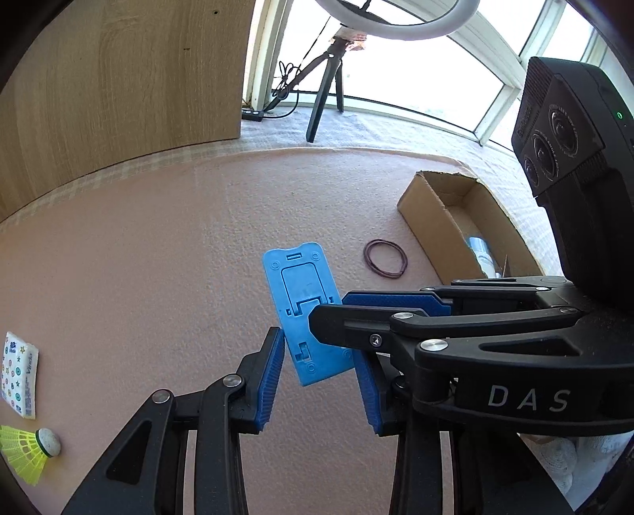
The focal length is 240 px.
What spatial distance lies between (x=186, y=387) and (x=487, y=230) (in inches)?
17.47

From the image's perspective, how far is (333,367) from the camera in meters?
0.119

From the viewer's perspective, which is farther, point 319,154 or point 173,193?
point 319,154

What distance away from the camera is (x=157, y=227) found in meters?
0.208

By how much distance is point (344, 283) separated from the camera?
230 millimetres

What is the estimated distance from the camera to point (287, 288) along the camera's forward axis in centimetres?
12.8

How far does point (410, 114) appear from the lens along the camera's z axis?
1.850 ft

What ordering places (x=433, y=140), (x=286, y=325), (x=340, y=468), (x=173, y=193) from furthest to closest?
(x=433, y=140), (x=173, y=193), (x=340, y=468), (x=286, y=325)

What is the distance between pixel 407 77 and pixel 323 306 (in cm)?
69.2

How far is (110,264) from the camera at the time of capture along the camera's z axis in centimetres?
17.3

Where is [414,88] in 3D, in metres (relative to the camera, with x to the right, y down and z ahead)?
(0.270, -0.513, 0.506)

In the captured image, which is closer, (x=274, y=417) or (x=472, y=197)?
(x=274, y=417)

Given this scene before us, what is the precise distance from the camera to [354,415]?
16.8 centimetres

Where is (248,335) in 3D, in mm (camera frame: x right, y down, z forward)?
(-55, 52, 182)

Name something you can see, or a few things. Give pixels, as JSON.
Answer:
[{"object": "open cardboard box", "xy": [444, 206]}]

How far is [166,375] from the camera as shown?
147mm

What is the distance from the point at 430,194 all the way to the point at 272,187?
185 mm
